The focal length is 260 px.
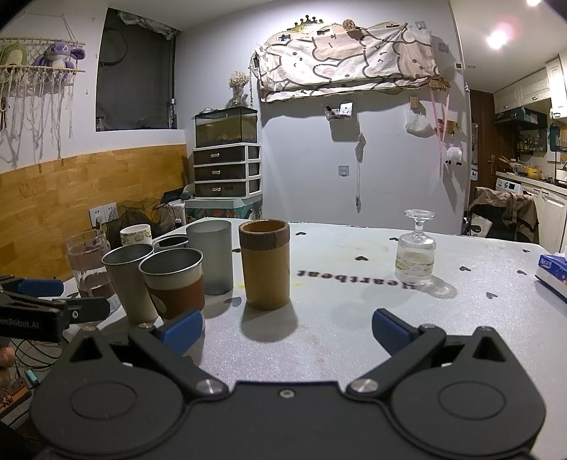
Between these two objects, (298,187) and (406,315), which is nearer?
(406,315)

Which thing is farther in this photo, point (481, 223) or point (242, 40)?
point (242, 40)

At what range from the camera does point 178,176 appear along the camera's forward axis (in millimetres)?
1570

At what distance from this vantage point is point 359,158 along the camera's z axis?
1279 millimetres

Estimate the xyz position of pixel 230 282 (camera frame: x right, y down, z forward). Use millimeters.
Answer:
(-101, 62, 443)

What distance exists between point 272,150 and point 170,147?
2.173ft

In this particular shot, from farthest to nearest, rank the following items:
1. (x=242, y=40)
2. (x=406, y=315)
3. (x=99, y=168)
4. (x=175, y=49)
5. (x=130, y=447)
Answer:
(x=175, y=49) > (x=242, y=40) > (x=99, y=168) > (x=406, y=315) > (x=130, y=447)

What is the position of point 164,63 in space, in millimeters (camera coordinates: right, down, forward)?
(-857, -1258, 1336)

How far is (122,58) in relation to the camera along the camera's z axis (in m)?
1.014

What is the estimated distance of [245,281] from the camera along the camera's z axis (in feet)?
1.278

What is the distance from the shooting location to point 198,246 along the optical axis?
1.318ft

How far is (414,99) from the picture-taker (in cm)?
106.3

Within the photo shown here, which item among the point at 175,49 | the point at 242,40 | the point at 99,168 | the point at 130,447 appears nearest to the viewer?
the point at 130,447

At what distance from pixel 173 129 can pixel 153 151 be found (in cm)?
28.9

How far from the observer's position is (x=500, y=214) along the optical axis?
104.1 cm

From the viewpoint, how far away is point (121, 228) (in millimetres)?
1034

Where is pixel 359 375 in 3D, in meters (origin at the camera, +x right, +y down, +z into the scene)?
(0.076, 0.140, 0.255)

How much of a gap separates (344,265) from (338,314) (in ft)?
0.574

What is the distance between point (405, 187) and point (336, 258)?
0.893 meters

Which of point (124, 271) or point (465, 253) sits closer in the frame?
point (124, 271)

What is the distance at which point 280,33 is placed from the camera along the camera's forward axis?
115.2 centimetres

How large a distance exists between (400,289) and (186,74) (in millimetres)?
1831

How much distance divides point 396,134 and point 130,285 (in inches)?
51.00
